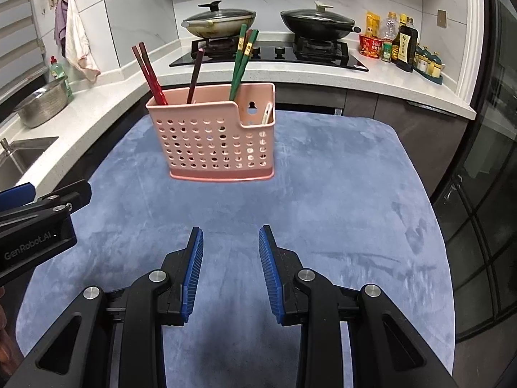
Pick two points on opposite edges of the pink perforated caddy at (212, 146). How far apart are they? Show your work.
Actual span ≈ 15.8 cm
Opposite edges: (209, 85), (214, 181)
Span in the image = √((214 - 209)² + (181 - 85)²) = 96 px
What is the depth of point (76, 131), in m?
0.472
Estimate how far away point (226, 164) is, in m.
0.357
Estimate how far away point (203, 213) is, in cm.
33.4
